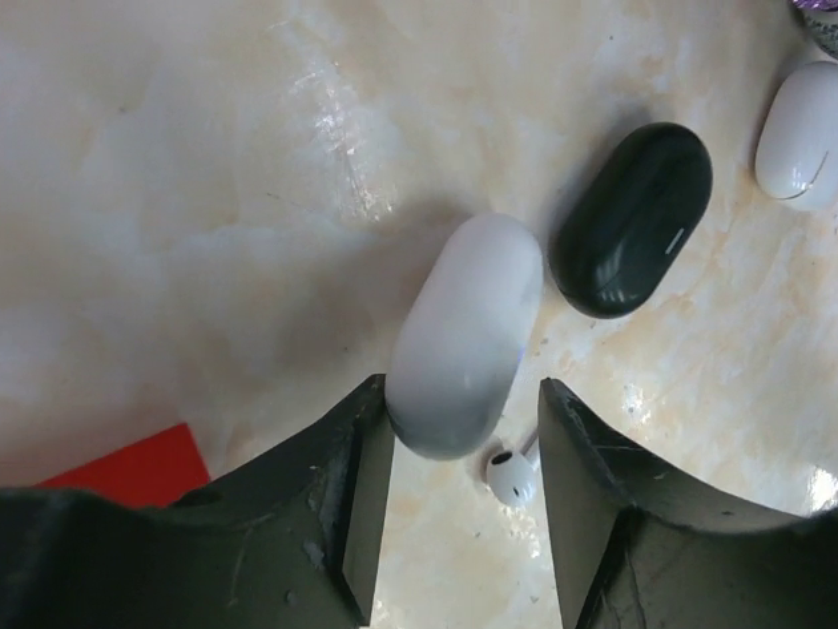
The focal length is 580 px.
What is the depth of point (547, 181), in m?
0.176
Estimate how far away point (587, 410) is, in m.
0.127
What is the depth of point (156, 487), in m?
0.117
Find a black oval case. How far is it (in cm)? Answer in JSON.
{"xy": [632, 220], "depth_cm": 16.9}
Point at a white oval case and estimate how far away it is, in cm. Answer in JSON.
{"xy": [464, 334], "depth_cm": 12.4}
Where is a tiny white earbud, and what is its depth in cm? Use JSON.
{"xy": [511, 475], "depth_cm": 18.7}
